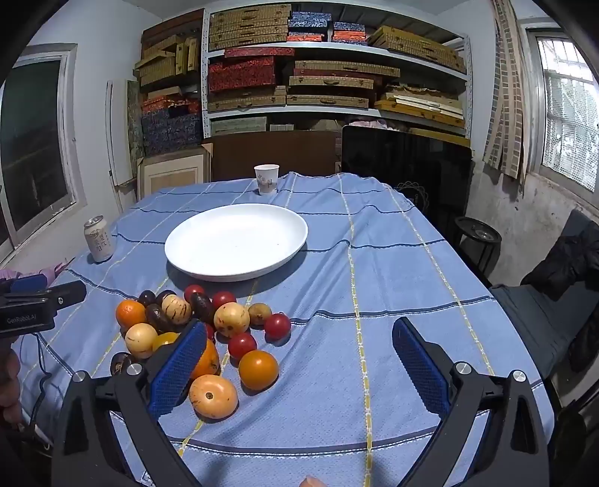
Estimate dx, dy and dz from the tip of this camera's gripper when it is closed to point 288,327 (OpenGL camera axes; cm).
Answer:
(-1.5, -4.2, -11.3)

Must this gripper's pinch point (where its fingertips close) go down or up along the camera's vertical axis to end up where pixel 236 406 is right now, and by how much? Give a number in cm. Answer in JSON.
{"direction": "down", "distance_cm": 9.8}

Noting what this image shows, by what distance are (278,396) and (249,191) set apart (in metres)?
0.62

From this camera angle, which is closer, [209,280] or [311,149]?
[209,280]

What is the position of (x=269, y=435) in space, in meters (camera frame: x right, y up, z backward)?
(-0.027, -0.153, -0.150)

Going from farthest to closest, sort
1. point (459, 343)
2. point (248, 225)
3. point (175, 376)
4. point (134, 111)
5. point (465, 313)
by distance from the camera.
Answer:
point (134, 111) → point (248, 225) → point (465, 313) → point (459, 343) → point (175, 376)

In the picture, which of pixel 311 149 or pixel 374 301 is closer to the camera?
pixel 374 301

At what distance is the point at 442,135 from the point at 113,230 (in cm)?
183.0

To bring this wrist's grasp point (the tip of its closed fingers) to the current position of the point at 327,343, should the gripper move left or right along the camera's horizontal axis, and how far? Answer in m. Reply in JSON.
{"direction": "right", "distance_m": 0.029}

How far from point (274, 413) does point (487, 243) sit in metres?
1.46

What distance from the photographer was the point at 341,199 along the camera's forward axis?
0.62 m

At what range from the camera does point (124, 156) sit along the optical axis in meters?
1.23

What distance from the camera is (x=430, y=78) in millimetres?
1236

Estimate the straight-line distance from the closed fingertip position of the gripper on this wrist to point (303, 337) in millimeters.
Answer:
128

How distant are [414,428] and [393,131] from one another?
1.49 meters

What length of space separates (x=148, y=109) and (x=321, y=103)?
1342 millimetres

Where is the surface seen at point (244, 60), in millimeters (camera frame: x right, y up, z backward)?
(-342, 1178, -997)

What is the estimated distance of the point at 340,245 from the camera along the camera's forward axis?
1.281 ft

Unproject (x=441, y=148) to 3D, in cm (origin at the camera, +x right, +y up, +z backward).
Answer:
(95.8, 72.1, -123.0)

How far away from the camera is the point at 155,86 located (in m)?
1.18

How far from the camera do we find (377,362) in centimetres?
21.7

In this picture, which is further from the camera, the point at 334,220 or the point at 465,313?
the point at 334,220

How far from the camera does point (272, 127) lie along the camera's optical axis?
136.7 centimetres

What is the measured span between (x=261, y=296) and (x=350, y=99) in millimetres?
1430

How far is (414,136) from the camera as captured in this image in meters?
1.21

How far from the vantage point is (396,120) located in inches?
50.26

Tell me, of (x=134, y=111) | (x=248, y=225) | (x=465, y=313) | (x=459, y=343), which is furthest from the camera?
(x=134, y=111)
